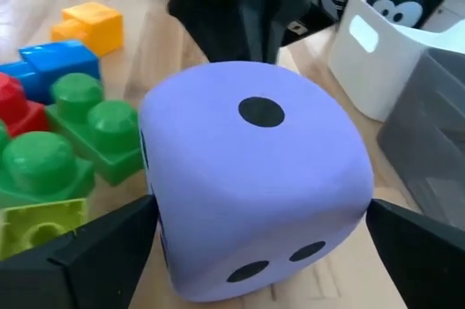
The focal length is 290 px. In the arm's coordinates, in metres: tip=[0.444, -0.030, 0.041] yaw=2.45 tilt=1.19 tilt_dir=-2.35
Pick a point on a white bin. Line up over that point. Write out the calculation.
White bin: pixel (386, 53)
Where the gripper would land: (265, 208)
Offset right in the picture ≈ 0.120 m
Offset up in the picture ≈ 0.177 m
Picture right, in the arm's axes = (cos(yaw), sin(yaw)) = (cos(2.45), sin(2.45)) = (-0.770, 0.638)
Picture up, in the arm's axes = (-sin(yaw), cos(yaw)) = (-0.638, -0.770)
Move = offset right * picture right + offset up * picture up = 0.120 * (-0.770, 0.638) + 0.177 * (-0.638, -0.770) = (-0.205, -0.060) m
Target = tip + move = (0.444, -0.030) + (-0.205, -0.060) = (0.239, -0.090) m
Distance to move = sqrt((-0.205)^2 + (-0.060)^2) = 0.214 m
Already lined up (within 0.02 m)? 0.214 >= 0.02, so no
